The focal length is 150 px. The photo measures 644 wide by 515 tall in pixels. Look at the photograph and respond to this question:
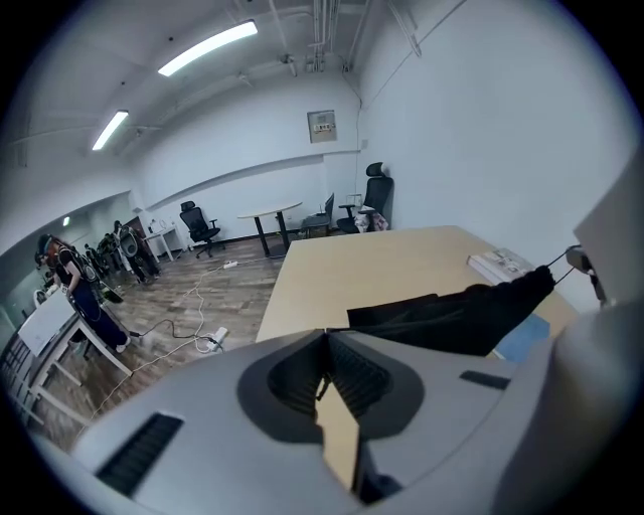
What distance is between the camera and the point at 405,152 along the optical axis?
1208 mm

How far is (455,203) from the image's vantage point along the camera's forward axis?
29.78 inches

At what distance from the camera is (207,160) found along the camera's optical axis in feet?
7.442

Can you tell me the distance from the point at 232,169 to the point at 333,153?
1.929 m

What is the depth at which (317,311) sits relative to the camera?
0.364 metres

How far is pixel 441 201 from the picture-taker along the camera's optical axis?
2.921 feet

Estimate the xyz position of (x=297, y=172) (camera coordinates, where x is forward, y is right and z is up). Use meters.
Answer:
(2.608, -0.470, 1.591)

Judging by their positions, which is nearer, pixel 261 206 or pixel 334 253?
pixel 334 253

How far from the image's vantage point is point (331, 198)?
6.886 feet

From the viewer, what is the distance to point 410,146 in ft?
3.623

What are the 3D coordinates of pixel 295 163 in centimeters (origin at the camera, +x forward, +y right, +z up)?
(252.6, -50.1, 174.0)

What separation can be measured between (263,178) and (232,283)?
2.028 m

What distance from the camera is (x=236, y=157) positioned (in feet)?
7.634

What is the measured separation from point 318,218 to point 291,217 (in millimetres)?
814

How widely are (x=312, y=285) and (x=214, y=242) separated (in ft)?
12.494

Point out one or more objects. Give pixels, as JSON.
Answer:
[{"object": "stretched bag", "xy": [454, 316]}]

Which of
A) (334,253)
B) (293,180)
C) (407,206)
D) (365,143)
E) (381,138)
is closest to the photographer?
(334,253)

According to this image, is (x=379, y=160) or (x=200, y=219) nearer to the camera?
(x=379, y=160)
